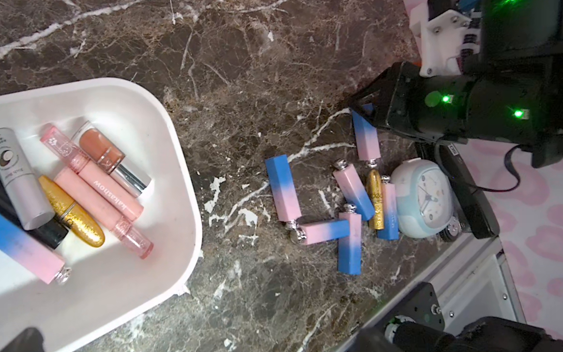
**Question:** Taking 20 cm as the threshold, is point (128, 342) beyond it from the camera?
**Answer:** Yes.

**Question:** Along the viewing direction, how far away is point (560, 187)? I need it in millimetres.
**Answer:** 619 mm.

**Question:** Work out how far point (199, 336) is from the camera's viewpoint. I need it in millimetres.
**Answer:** That's 322 mm.

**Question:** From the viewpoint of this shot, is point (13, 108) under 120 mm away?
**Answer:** No.

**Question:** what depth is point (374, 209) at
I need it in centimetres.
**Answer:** I'd estimate 47.7 cm.

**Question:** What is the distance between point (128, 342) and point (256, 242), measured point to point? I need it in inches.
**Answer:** It comes to 6.3 in.

